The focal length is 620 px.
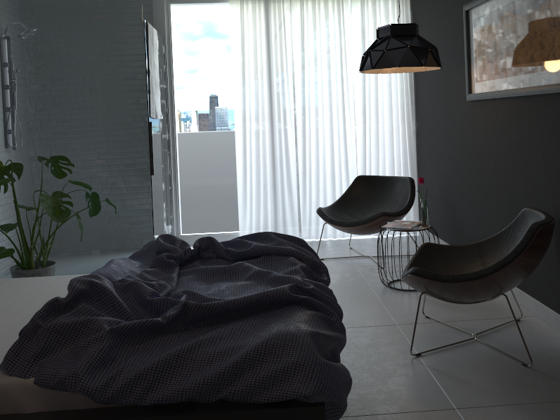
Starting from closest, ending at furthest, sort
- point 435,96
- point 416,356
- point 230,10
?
point 416,356 → point 435,96 → point 230,10

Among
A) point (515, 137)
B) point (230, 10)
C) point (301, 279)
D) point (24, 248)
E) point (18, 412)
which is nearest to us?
point (18, 412)

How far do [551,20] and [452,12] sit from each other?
1728 millimetres

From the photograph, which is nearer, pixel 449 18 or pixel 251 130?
pixel 449 18

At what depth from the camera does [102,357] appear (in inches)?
83.5

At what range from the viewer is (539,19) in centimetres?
340

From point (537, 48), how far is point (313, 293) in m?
2.04

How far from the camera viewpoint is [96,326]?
7.26 ft

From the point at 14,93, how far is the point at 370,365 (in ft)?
11.7

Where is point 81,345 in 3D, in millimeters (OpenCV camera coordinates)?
(-663, 449, 2157)

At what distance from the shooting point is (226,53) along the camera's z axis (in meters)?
6.20

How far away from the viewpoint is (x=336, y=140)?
627 cm

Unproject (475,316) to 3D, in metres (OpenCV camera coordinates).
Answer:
(1.20, 0.65, 3.86)

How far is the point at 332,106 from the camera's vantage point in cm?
621

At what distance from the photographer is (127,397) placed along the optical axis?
2.07m

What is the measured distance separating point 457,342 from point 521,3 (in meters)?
2.02

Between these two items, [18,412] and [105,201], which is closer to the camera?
[18,412]

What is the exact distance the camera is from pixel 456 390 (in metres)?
2.89

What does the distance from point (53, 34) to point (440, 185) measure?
3.54m

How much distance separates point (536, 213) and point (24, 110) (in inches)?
153

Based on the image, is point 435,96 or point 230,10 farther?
point 230,10

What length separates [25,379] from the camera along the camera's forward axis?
2.12 metres

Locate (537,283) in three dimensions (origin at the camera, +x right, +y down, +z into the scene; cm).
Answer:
(155, 44, 376)
